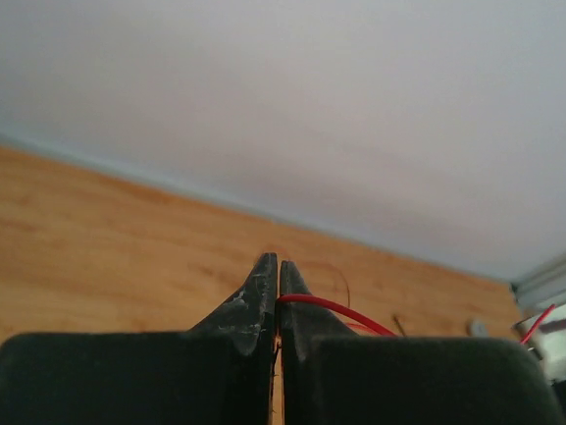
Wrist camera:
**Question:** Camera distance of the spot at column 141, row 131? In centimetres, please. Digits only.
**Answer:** 58.9

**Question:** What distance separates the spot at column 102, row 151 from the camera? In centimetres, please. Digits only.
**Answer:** 61.7

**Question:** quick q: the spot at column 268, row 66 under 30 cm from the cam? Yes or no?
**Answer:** no

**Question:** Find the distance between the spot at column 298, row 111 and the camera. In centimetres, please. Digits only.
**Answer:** 56.5

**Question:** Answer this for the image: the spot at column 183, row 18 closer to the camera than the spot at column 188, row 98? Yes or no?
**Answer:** yes

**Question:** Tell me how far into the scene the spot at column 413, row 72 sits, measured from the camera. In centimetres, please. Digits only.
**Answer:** 51.8

